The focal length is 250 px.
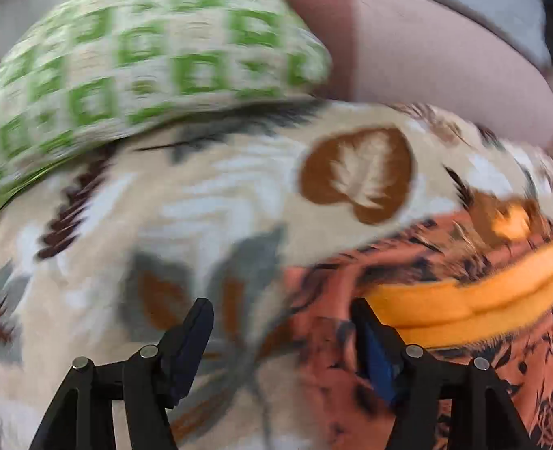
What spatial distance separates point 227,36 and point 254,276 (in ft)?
0.595

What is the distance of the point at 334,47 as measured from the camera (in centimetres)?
27.2

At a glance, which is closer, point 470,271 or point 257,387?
point 257,387

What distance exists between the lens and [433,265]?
0.504 feet

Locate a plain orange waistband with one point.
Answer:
[483,288]

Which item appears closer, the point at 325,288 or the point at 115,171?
the point at 325,288

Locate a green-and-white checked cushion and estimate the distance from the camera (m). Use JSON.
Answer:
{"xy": [138, 60], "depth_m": 0.142}

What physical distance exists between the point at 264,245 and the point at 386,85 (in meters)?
0.307

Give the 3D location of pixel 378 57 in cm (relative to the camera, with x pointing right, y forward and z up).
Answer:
(14.2, 27.5, 23.8)

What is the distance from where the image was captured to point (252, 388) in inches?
4.42

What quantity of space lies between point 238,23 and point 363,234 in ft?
0.630

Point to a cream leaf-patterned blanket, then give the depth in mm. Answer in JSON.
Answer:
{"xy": [220, 202], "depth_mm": 180}

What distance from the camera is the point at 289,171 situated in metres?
0.202

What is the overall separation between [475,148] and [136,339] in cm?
42.9

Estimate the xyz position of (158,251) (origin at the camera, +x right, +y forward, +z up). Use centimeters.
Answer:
(-8.0, 15.6, -1.7)

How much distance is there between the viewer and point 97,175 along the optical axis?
0.643ft

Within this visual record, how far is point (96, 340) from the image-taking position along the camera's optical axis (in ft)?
0.386

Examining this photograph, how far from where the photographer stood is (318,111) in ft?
0.877

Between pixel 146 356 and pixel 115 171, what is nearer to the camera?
pixel 146 356

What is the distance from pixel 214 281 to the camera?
14.7 cm
